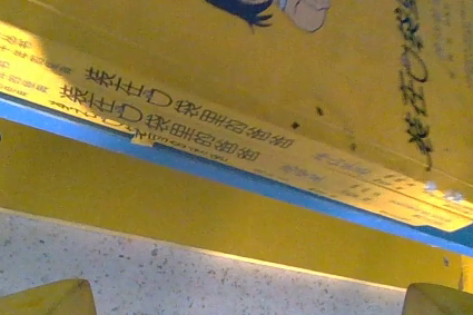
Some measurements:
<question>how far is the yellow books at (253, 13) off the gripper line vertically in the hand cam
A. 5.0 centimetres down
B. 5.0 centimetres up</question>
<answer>B</answer>
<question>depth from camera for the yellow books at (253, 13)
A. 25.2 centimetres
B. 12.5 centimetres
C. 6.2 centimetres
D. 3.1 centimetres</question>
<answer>B</answer>
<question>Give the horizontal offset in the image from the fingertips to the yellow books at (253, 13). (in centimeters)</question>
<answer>0.1 centimetres to the right</answer>
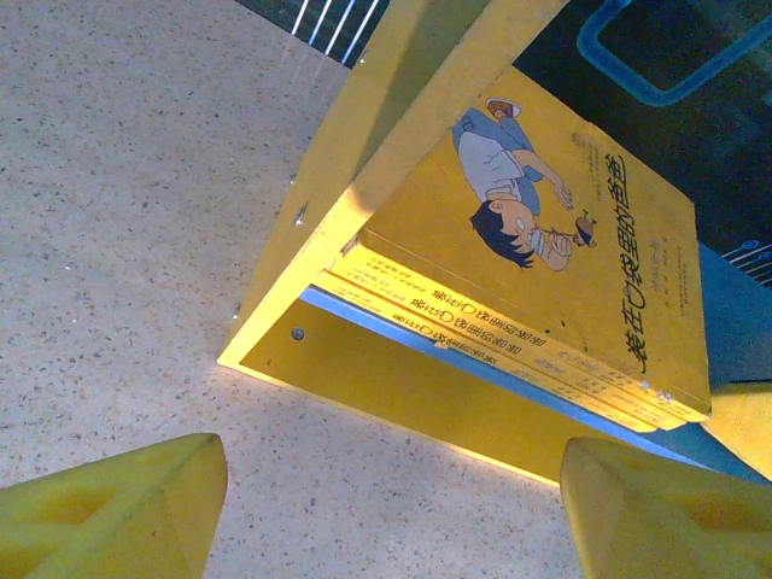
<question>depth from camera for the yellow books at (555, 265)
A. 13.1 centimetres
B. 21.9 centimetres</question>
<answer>B</answer>
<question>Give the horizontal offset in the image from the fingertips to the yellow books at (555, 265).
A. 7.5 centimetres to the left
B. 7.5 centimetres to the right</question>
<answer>B</answer>
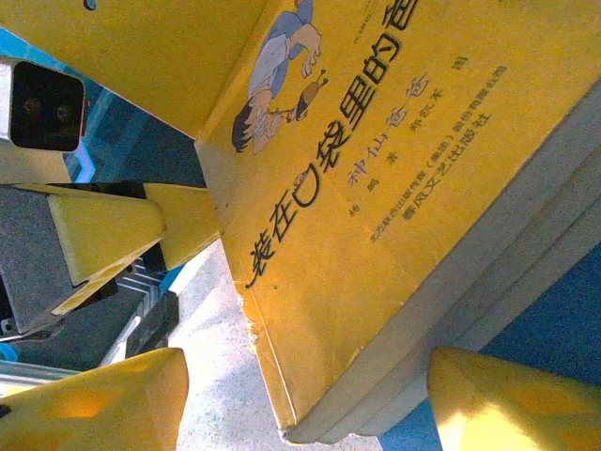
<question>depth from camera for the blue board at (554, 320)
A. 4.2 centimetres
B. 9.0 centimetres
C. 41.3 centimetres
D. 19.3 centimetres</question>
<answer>B</answer>
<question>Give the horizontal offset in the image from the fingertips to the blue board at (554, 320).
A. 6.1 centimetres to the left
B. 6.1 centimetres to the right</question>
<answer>B</answer>
